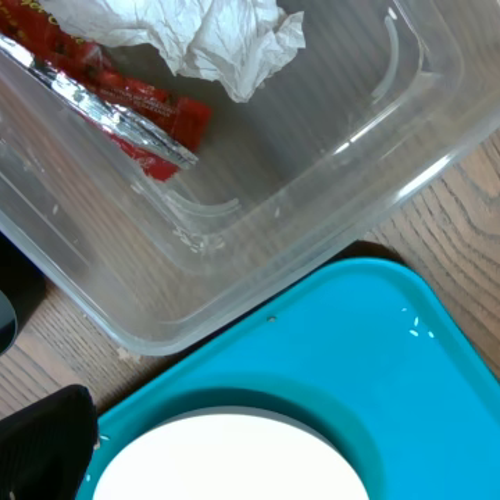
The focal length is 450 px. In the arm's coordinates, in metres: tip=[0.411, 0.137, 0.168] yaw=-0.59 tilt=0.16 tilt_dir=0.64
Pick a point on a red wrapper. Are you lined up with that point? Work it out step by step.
Red wrapper: at (35, 28)
Where the gripper would land: (294, 221)
Gap right in the picture ~ -0.116 m
Gap up in the picture ~ 0.096 m
Picture right, in the arm's axes = (cos(yaw), sin(yaw)) = (cos(-0.59), sin(-0.59)) = (0.831, -0.556)
Picture up, in the arm's axes = (-sin(yaw), cos(yaw)) = (0.556, 0.831)
Move = gap right * picture right + gap up * picture up = -0.116 * (0.831, -0.556) + 0.096 * (0.556, 0.831) = (-0.043, 0.144) m
Goal = tip + move = (0.411, 0.137) + (-0.043, 0.144) = (0.368, 0.281) m
Distance to move = sqrt((-0.043)**2 + 0.144**2) = 0.150 m
Lined up (within 0.02 m)? 0.150 >= 0.02, so no
